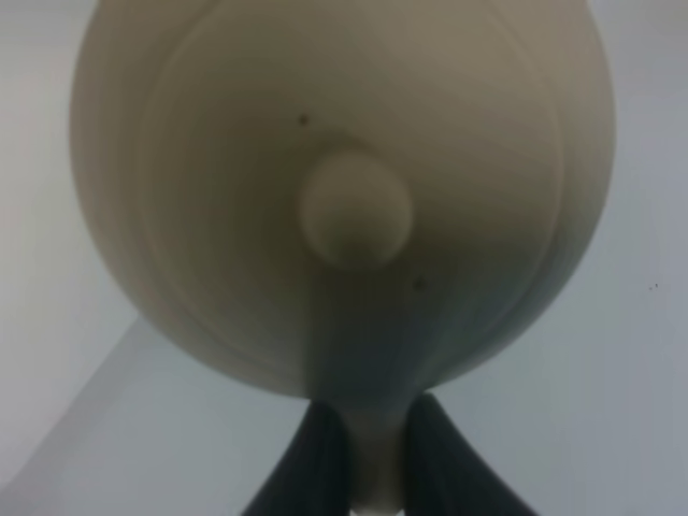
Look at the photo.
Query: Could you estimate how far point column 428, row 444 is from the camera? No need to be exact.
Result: Approximately 10 cm
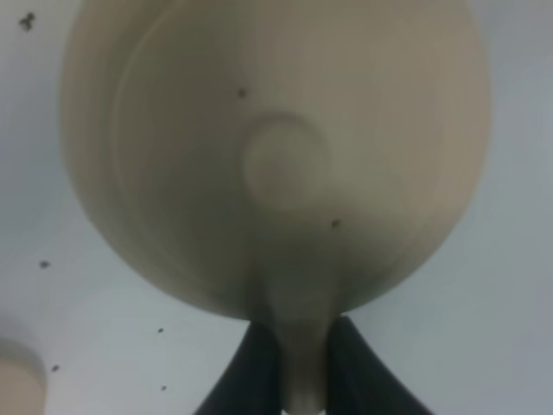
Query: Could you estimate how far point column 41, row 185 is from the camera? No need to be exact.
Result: Approximately 22 cm
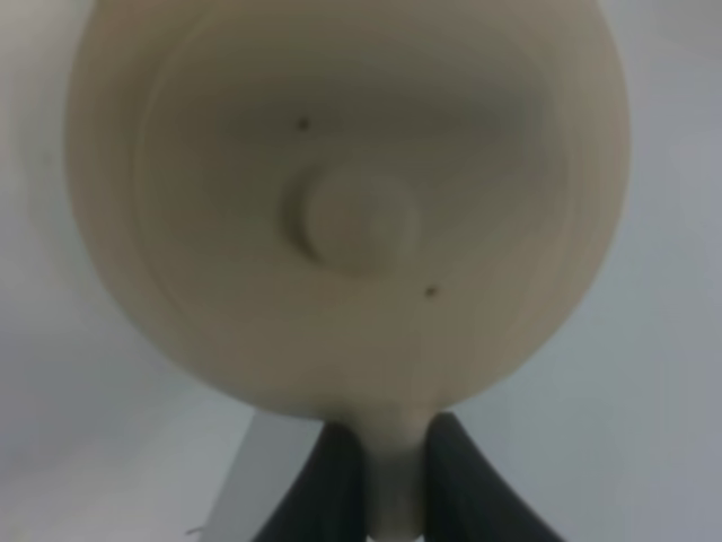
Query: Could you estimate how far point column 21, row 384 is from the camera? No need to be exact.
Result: Approximately 21 cm
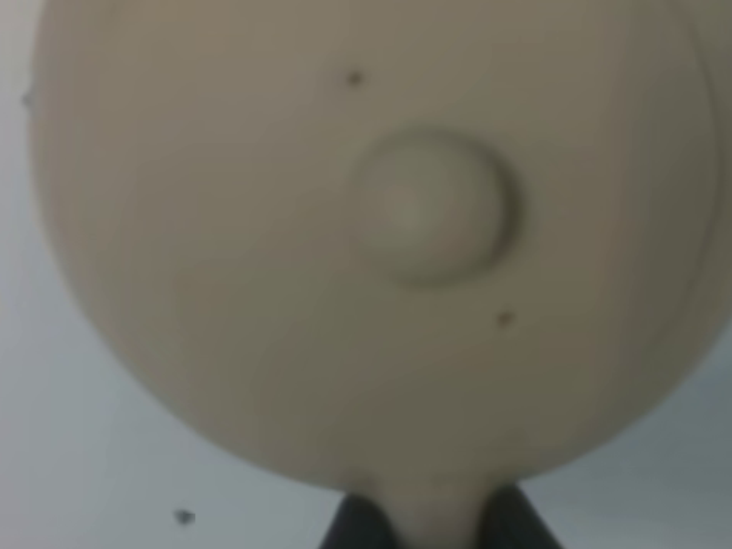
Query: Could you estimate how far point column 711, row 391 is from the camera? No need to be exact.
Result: Approximately 26 cm
